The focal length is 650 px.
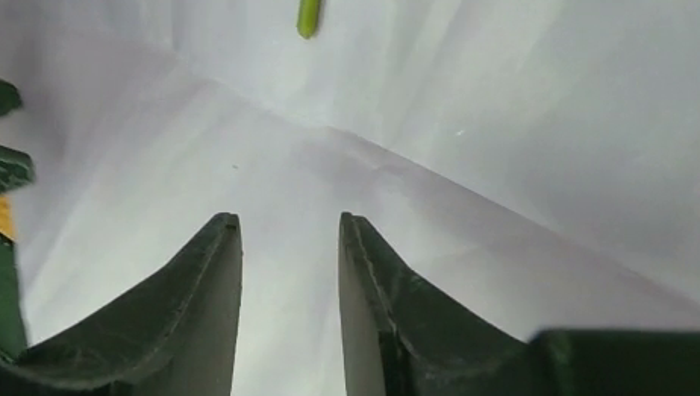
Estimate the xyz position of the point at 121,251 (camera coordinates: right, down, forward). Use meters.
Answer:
(-0.094, 0.022, 0.262)

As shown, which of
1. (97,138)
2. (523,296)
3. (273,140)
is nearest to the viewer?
(523,296)

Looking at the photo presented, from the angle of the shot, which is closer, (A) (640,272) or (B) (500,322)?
(A) (640,272)

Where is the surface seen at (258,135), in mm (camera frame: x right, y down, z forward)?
(-32, -22, 221)

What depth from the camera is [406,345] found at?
0.07 m

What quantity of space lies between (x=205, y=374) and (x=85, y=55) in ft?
0.65

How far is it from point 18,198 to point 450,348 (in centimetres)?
26.6

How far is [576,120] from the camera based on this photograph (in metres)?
0.17

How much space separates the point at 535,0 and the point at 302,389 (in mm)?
146

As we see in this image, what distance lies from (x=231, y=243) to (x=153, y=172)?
0.14 m

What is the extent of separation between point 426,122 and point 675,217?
67 mm

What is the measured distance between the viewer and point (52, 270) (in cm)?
28.4

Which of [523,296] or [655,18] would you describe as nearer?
[655,18]

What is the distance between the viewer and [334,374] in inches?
8.72

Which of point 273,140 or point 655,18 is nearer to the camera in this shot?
point 655,18

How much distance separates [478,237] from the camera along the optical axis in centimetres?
19.1

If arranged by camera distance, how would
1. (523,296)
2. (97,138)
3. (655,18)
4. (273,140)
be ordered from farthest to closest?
(97,138) > (273,140) > (523,296) > (655,18)

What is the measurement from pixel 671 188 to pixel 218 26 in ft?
0.48

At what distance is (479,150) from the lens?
0.607 ft

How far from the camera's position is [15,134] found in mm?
277

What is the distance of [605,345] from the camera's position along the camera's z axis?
3.5 centimetres

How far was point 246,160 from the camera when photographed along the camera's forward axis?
0.739 ft

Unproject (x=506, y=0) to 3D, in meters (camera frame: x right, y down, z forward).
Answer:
(0.041, -0.052, 0.170)
